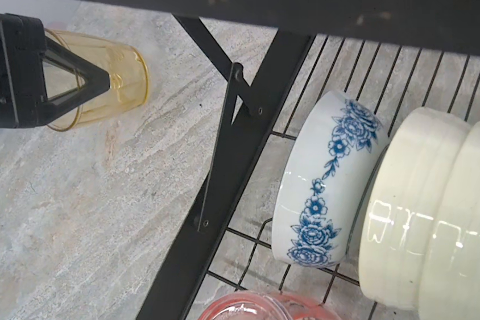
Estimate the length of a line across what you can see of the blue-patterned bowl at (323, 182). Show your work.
Physical size ~ 9.9 cm
Edge pixels: (294, 263), (356, 101)
Apparent size = sqrt((356 - 294)**2 + (263 - 101)**2) = 173 px
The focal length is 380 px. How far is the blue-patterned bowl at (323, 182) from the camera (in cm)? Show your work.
Distance = focal length * physical size / apparent size = 380 * 9.9 / 173 = 21.7 cm
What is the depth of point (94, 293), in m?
0.377
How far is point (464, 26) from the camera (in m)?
0.067
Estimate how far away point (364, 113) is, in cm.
22.8
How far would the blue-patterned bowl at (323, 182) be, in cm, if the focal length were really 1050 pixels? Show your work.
Distance = focal length * physical size / apparent size = 1050 * 9.9 / 173 = 60.1 cm
